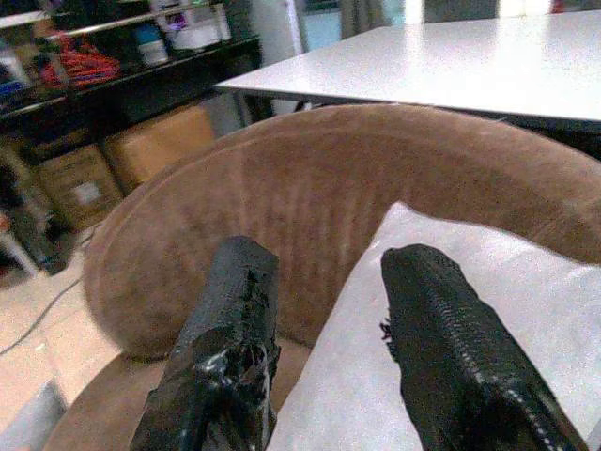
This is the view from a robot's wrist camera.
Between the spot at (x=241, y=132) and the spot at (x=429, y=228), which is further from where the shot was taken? spot at (x=241, y=132)
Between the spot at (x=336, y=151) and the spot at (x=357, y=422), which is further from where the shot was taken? spot at (x=336, y=151)
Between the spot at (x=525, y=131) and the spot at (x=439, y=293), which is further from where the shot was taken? spot at (x=525, y=131)
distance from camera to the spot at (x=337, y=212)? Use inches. 20.8
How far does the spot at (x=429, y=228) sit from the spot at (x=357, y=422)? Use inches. 6.6
